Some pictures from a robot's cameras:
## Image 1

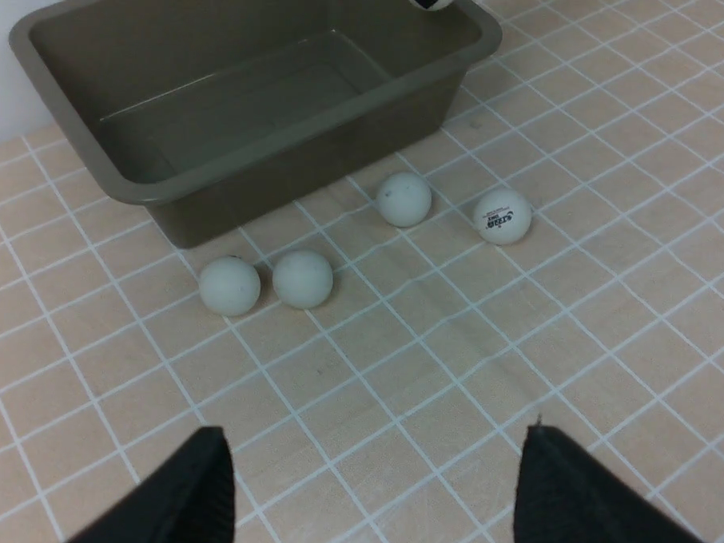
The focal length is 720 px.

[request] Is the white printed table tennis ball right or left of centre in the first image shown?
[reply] left
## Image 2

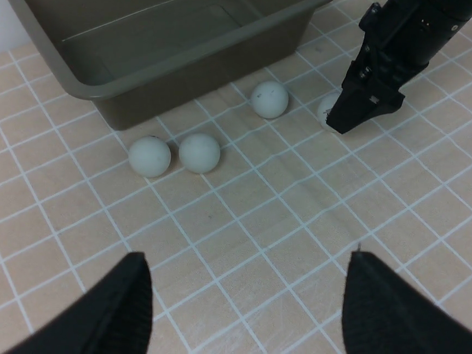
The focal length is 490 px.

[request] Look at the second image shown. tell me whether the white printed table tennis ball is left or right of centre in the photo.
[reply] left
